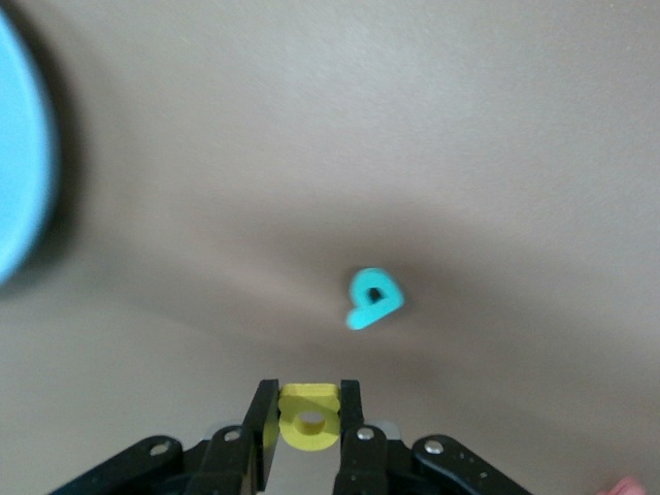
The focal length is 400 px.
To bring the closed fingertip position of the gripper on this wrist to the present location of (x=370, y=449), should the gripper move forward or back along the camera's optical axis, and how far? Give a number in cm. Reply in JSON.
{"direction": "back", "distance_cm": 5.4}

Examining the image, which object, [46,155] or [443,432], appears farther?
[443,432]

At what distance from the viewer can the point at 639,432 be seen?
0.217 metres

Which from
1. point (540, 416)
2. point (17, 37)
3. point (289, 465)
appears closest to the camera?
point (17, 37)

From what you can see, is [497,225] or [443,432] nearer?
[497,225]

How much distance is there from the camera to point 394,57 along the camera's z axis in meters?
0.189

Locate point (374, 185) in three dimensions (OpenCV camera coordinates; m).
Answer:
(0.021, -0.034, 0.204)

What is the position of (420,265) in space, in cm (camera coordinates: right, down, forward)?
(4.6, 0.7, 21.1)

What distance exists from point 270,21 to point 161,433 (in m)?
0.251

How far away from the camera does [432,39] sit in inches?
7.31

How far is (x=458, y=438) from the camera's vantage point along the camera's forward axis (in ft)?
0.759

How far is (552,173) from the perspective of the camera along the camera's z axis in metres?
0.193

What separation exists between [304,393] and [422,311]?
9.3 centimetres

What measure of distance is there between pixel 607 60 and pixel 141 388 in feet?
1.009

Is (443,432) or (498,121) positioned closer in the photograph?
(498,121)

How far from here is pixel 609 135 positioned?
0.610ft

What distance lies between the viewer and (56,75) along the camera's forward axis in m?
0.209

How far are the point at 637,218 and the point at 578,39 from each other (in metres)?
0.089

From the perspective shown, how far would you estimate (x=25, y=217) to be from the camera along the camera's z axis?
0.199 meters

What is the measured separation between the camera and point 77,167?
0.220 metres

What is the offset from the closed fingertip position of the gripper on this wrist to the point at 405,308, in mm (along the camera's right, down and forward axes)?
(50, -31, 53)

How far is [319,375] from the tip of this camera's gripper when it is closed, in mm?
69

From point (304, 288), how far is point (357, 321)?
34 mm

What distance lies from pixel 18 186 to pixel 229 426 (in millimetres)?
192

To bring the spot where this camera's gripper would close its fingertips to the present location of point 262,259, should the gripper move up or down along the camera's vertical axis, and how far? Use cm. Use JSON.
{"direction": "up", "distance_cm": 5.8}

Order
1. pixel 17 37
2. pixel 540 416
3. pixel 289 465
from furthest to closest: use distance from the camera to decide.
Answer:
pixel 289 465
pixel 540 416
pixel 17 37

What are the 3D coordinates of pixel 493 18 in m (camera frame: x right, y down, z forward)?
(0.073, -0.107, 0.181)
